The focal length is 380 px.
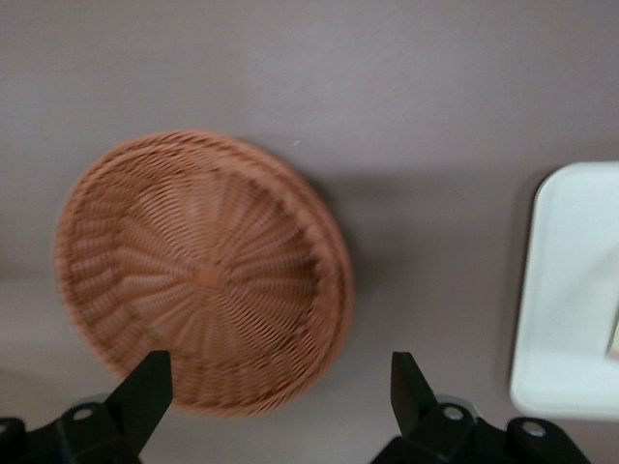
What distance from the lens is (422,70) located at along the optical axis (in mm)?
332

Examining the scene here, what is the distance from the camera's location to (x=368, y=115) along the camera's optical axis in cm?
34.7

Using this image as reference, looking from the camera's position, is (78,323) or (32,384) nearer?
(78,323)

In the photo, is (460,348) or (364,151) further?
(460,348)

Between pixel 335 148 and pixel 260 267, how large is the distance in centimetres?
14.1

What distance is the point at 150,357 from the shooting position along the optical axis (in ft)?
0.46

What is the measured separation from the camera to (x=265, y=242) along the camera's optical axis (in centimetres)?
37.8

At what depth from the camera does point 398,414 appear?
134 millimetres

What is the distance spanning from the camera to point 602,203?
13.54 inches

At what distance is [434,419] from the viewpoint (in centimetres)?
10.2

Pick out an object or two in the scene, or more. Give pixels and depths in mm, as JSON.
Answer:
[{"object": "tray", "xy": [571, 290], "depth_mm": 370}, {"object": "basket", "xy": [203, 271], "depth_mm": 397}]

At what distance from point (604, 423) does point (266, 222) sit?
0.42m

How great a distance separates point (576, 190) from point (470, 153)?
0.10 meters

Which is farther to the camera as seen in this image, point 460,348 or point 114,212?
point 460,348

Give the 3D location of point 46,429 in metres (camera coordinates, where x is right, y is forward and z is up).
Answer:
(-0.074, 0.104, -0.054)

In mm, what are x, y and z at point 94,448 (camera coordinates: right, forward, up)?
(-50, 86, -49)

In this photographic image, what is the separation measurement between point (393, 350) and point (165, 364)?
12.37 inches

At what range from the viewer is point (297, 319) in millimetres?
397
